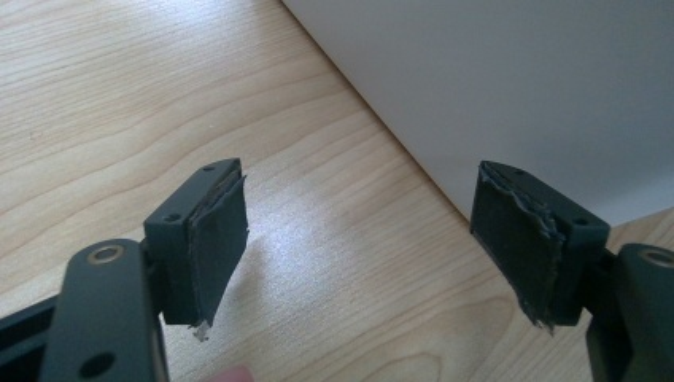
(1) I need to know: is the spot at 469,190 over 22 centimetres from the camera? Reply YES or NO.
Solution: NO
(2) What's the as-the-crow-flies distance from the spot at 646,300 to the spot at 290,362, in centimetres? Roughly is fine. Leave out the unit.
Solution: 10
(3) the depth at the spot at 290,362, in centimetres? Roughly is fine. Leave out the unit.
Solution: 11
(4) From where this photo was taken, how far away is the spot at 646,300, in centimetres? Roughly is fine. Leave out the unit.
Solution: 6
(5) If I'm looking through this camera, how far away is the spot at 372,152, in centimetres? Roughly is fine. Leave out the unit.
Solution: 15
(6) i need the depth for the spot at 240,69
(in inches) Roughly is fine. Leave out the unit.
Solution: 6
